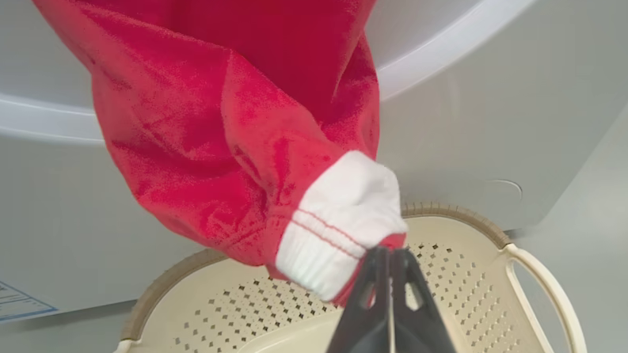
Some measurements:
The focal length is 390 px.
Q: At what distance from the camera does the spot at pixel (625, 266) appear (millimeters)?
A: roughly 390 mm
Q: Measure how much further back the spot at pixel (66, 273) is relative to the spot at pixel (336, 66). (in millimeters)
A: roughly 157 mm
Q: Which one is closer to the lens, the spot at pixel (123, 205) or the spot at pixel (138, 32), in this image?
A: the spot at pixel (138, 32)
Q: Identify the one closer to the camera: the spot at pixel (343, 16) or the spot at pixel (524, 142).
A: the spot at pixel (343, 16)
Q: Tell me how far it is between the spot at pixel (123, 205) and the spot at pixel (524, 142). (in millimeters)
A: roughly 295 mm
